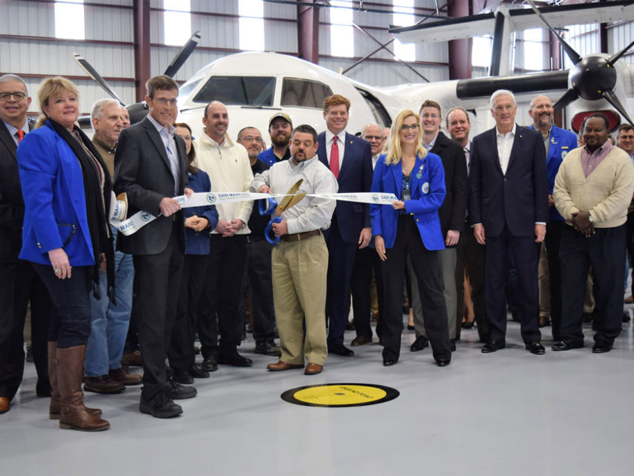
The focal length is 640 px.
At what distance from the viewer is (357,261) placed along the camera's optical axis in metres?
5.42

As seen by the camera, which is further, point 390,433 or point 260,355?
point 260,355

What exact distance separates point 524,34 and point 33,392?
25.1m

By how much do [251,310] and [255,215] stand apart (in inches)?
64.0

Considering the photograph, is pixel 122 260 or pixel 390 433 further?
pixel 122 260

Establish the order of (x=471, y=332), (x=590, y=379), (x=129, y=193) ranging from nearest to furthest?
(x=129, y=193), (x=590, y=379), (x=471, y=332)

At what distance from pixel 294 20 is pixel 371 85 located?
11.4 feet

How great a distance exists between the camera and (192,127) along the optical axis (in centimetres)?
699

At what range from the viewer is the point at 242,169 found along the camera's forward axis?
15.5ft

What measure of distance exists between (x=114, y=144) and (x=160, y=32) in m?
16.6

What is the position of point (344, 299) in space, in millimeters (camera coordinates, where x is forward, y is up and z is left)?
(5000, -478, -212)

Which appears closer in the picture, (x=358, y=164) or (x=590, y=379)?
(x=590, y=379)

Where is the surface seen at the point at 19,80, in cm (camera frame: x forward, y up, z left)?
(378, 93, 176)

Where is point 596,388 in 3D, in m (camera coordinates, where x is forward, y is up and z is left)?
(3.79, -0.89, -1.65)

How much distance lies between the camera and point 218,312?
4807 mm

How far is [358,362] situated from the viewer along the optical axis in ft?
15.5

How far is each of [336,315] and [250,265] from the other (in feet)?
2.67

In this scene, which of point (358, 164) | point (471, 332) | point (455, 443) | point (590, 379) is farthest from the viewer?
point (471, 332)

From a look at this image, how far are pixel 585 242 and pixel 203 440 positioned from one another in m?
3.44

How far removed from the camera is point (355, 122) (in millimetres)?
8157

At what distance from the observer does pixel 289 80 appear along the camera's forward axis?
794cm

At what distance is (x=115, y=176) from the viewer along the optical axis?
3.48 meters

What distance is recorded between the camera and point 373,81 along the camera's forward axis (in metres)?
22.3
